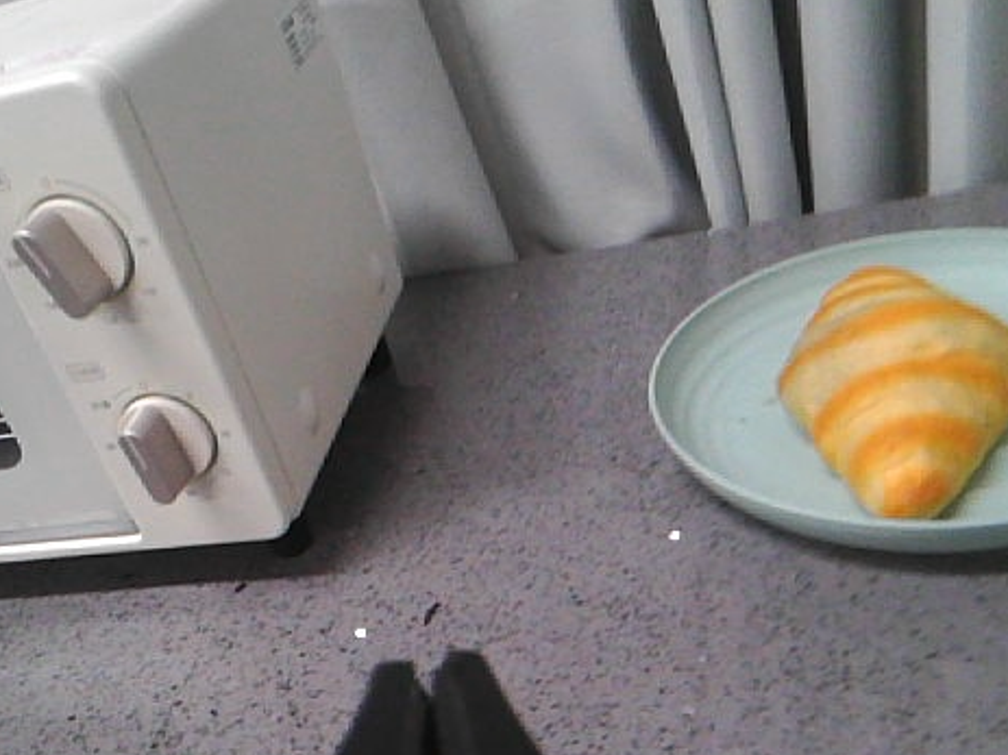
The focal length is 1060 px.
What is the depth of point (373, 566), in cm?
42.5
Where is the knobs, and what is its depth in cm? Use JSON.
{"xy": [72, 253], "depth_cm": 34.4}
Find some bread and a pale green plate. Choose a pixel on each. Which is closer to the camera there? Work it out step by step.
Bread: at (902, 390), depth: about 36.1 cm
Pale green plate: at (726, 416), depth: about 44.1 cm
Comparison: 36.1 < 44.1
Answer: bread
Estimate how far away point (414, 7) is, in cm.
57.3
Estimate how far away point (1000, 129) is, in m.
0.555
